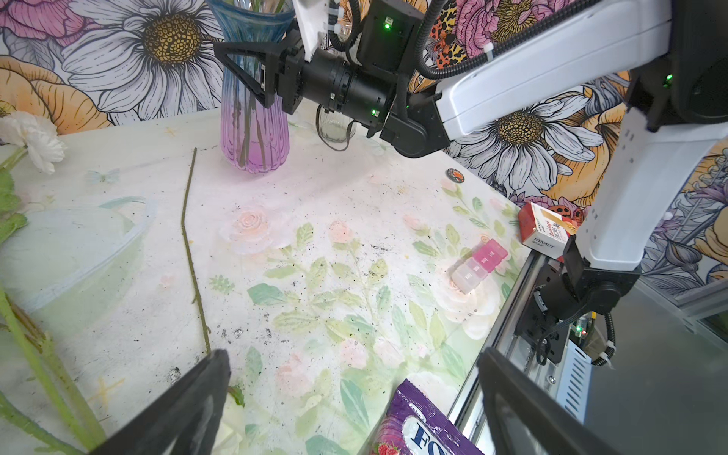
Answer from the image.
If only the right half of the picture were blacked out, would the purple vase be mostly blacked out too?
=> no
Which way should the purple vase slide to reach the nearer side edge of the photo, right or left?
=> left
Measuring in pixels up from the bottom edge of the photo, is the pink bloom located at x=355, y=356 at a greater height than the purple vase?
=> no
